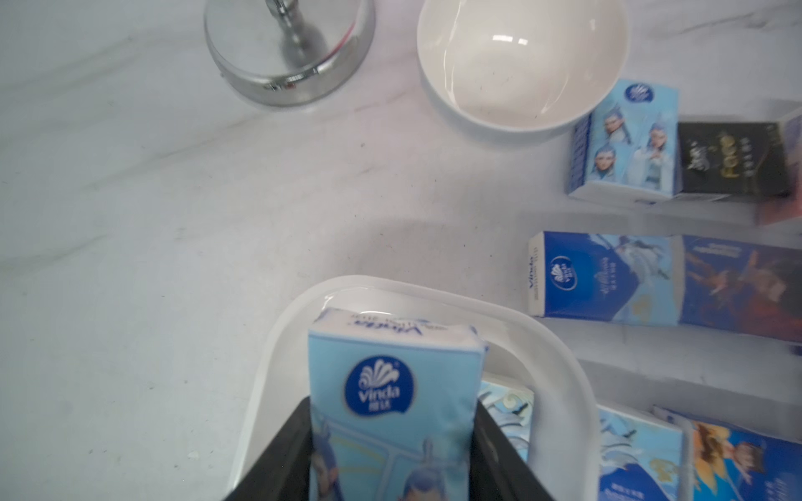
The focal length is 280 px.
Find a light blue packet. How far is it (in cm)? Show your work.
Position in the image: (390, 359)
Endpoints: (311, 404), (475, 404)
Size in pixels = 475 - 311 = 164 px
Physical size ~ 4.2 cm
Distance from the camera = focal length * physical size / size in pixels = 280 * 4.2 / 164 = 7.2 cm
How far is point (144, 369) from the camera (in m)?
0.212
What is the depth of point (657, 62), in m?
0.221
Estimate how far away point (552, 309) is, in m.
0.172
